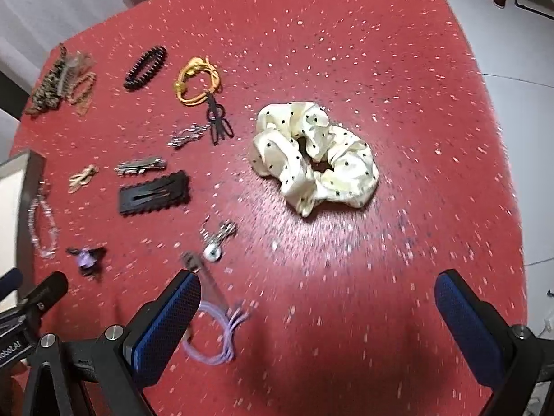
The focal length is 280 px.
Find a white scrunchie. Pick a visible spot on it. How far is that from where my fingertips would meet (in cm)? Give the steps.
Where the fingertips would meet: at (318, 270), depth: about 12.9 cm
White scrunchie: at (350, 181), depth: about 19.6 cm
Forward = object depth - fingertip depth = 19.6 - 12.9 = 6.7 cm
Right of the fingertips: about 2.3 cm
Down from the fingertips: about -4.5 cm
Total distance = sqrt(forward^2 + right^2 + down^2) = sqrt(6.7^2 + 2.3^2 + (-4.5)^2) = 8.4 cm
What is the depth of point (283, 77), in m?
0.25
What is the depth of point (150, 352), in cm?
6.4
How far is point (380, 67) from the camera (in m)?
0.25
